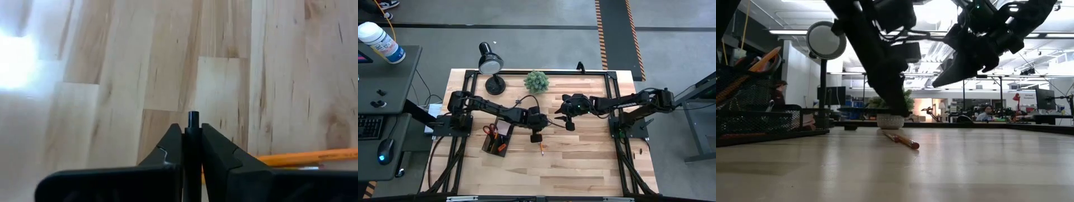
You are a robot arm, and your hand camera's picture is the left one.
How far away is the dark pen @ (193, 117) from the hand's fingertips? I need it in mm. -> Around 15 mm, I'd say.
